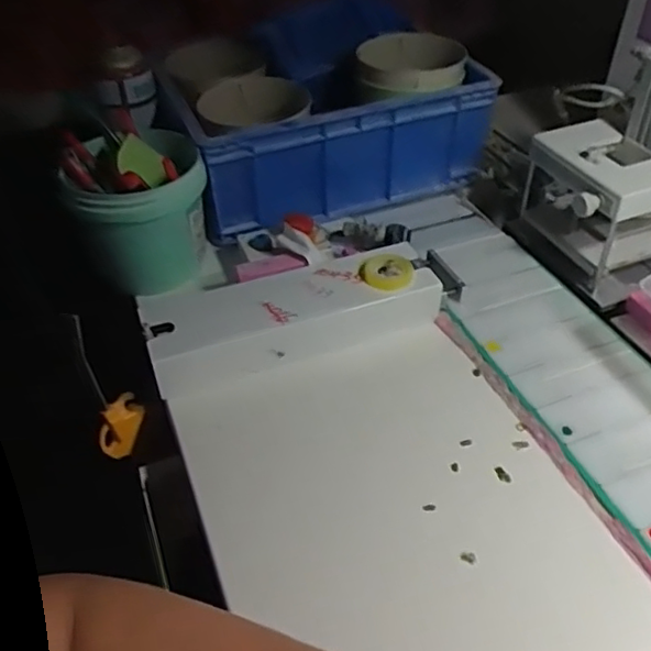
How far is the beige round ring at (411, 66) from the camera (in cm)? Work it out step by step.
Opposite edges: (356, 63), (466, 63)
Actual size: about 11.7 cm
Apparent size = 466 - 356 = 110 px
Focal length: about 660 px
Depth = focal length * actual size / apparent size = 660 * 11.7 / 110 = 70.2 cm
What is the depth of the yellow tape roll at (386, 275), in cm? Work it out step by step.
Opposite edges: (358, 271), (414, 271)
Actual size: about 4.9 cm
Apparent size = 414 - 358 = 56 px
Depth = focal length * actual size / apparent size = 660 * 4.9 / 56 = 57.8 cm
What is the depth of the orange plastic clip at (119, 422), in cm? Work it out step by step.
Opposite edges: (131, 393), (109, 457)
Actual size: about 5.9 cm
Apparent size = sqrt((131 - 109)^2 + (457 - 393)^2) = 68 px
Depth = focal length * actual size / apparent size = 660 * 5.9 / 68 = 57.3 cm
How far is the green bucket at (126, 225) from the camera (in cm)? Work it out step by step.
Opposite edges: (149, 129), (149, 295)
Actual size: about 15.6 cm
Apparent size = 295 - 129 = 166 px
Depth = focal length * actual size / apparent size = 660 * 15.6 / 166 = 62.0 cm
